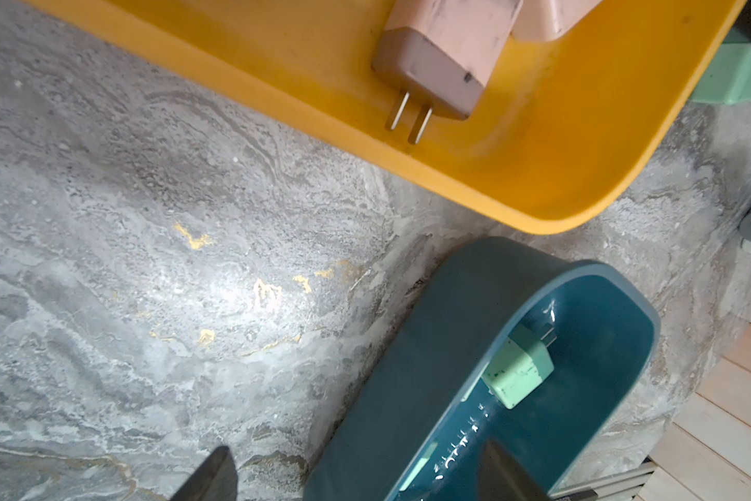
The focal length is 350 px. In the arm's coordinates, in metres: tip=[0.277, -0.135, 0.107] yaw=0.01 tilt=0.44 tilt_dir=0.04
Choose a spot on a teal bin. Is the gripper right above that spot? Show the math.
Teal bin: pixel (412, 436)
Spot straight below the gripper: (279, 288)
Gap right in the picture ≈ 0.043 m
Gap up in the picture ≈ -0.057 m
Picture right, in the arm's axes = (cos(yaw), sin(yaw)) = (cos(0.01), sin(0.01)) = (1.000, 0.010)
Picture up, in the arm's axes = (-sin(yaw), cos(yaw)) = (-0.010, 1.000)
Move = gap right · picture right + gap up · picture up = 0.043 · (1.000, 0.010) + (-0.057) · (-0.010, 1.000) = (0.044, -0.057) m
Goal = tip + move = (0.277, -0.135) + (0.044, -0.057) = (0.321, -0.192) m
Distance to move = √(0.044² + (-0.057)²) = 0.072 m
Lined up (within 0.02 m)? 0.072 ≥ 0.02, so no
